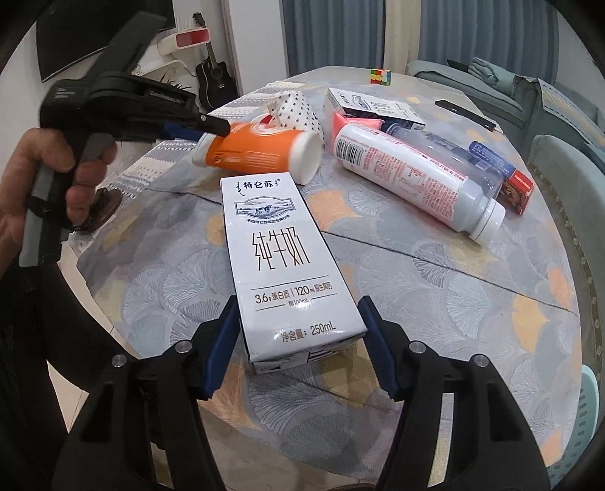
Of the guitar @ (214,75) and the round table @ (454,302), nearest the camera position is the round table.
Of the small box @ (371,105) and the black remote @ (465,113), nearest the camera position is the small box.
Of the spot at pixel (444,87) and the white bottle @ (416,177), nearest the camera position is the white bottle @ (416,177).
Of the white milk carton @ (284,264) and the colourful cube @ (380,76), nearest the camera position is the white milk carton.
Of the spot at pixel (321,242) and the spot at pixel (224,146), nearest the camera position is the spot at pixel (321,242).
